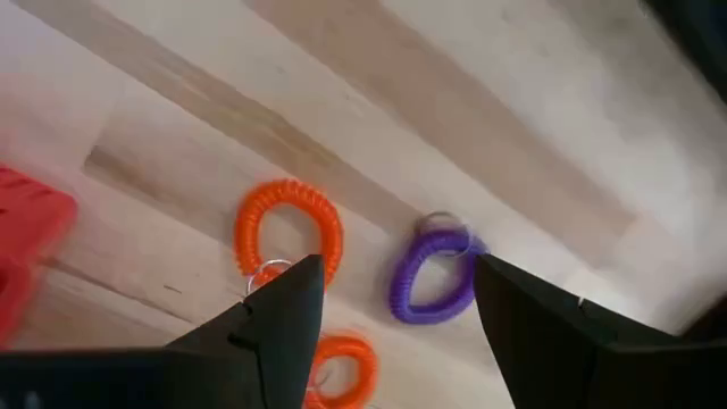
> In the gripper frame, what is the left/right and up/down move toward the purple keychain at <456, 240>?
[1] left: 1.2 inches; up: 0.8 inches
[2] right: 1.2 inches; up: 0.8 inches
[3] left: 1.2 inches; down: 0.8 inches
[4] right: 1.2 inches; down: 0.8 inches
[4] right: 1.2 inches; down: 0.8 inches
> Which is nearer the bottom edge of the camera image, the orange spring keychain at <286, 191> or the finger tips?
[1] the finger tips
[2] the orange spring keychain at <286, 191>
[1] the finger tips
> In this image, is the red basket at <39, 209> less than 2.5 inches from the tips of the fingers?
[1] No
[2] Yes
[1] No
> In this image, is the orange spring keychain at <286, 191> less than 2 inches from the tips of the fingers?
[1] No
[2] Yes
[1] No
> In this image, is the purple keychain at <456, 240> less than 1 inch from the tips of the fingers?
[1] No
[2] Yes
[1] No
